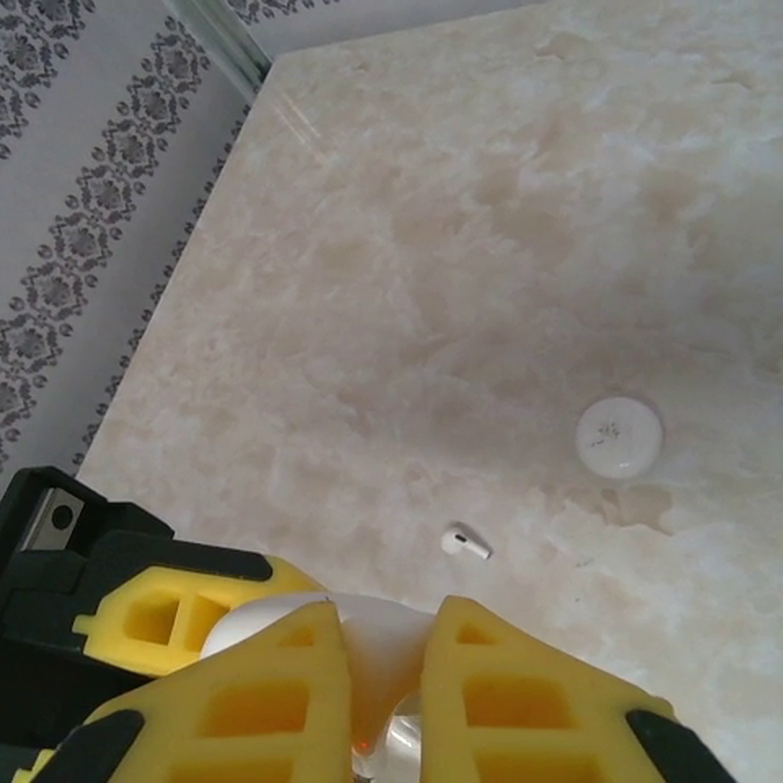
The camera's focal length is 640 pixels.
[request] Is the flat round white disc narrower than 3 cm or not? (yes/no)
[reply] No.
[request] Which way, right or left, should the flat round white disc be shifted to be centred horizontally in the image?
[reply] left
